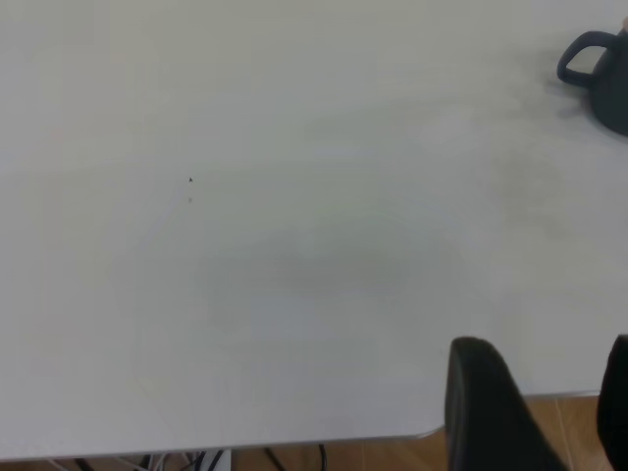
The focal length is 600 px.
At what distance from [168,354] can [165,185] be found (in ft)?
0.520

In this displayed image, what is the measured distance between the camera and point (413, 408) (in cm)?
46.5

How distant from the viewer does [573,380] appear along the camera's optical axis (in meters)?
0.472

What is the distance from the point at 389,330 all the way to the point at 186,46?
14.14 inches

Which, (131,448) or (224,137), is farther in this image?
(224,137)

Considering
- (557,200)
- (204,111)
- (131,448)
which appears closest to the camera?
(131,448)

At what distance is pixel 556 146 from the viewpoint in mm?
563

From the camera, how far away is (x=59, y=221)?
538 mm

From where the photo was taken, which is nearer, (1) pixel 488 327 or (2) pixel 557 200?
(1) pixel 488 327

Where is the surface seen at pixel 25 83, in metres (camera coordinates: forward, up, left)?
(0.604, 0.158, 0.294)

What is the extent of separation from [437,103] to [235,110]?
0.642ft

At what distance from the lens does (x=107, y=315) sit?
0.500 m

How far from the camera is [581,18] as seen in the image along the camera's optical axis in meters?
0.629

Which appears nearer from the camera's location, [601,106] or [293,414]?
[293,414]

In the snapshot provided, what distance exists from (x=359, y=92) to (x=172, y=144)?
0.619 feet

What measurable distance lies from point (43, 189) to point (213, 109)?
172mm

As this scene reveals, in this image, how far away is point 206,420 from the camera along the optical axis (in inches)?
18.25

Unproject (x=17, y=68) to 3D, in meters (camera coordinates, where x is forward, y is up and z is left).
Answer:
(0.613, 0.177, 0.307)

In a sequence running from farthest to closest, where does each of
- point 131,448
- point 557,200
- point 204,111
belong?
point 204,111 → point 557,200 → point 131,448

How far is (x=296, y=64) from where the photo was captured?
24.01 inches

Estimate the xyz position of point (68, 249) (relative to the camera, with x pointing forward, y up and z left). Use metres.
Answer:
(0.526, -0.006, 0.219)

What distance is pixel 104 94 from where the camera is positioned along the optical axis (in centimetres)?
59.7

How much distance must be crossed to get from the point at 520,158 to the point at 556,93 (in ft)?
0.282
